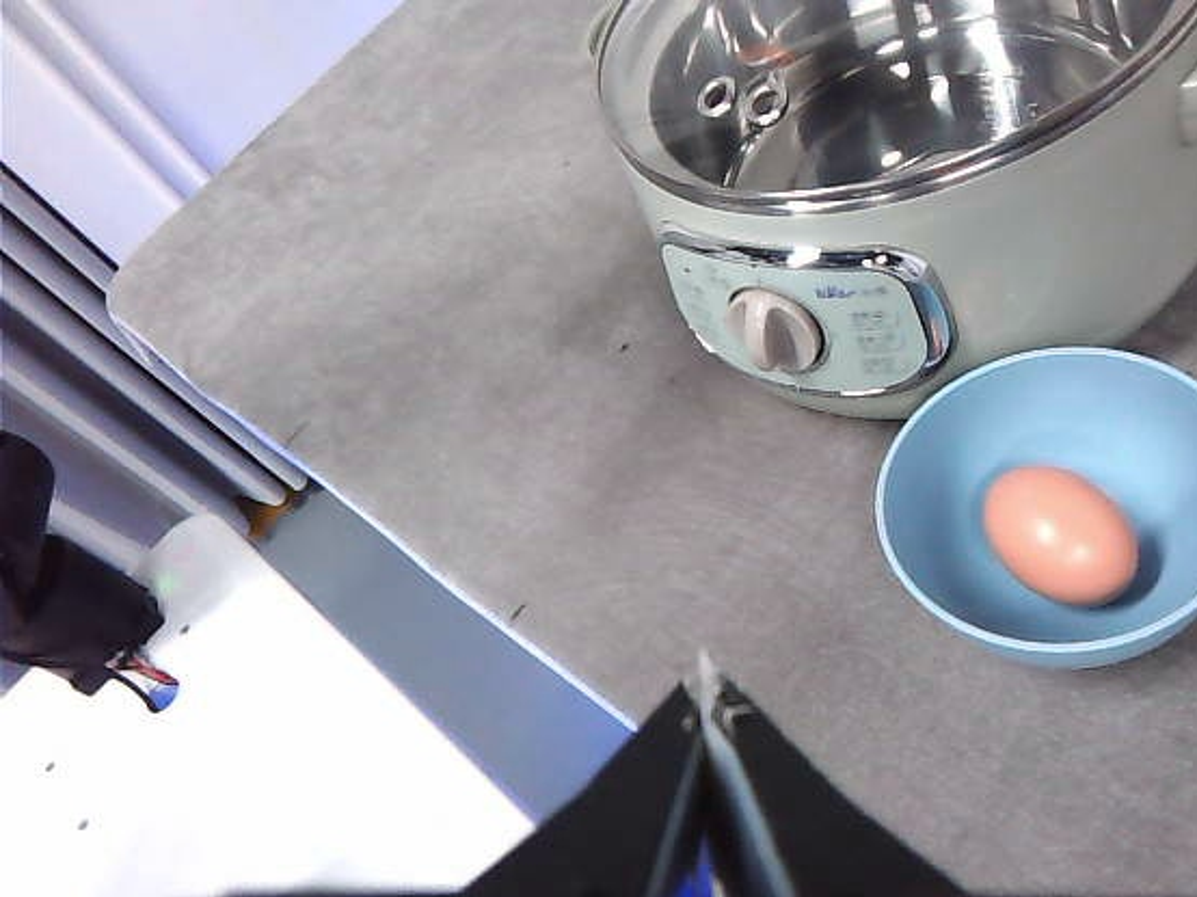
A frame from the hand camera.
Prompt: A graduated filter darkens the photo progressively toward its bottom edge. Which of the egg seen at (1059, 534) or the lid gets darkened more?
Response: the egg

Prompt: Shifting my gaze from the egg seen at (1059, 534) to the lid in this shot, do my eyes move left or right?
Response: left

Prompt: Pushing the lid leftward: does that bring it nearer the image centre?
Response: yes

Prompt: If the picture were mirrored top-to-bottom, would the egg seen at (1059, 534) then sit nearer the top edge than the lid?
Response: yes

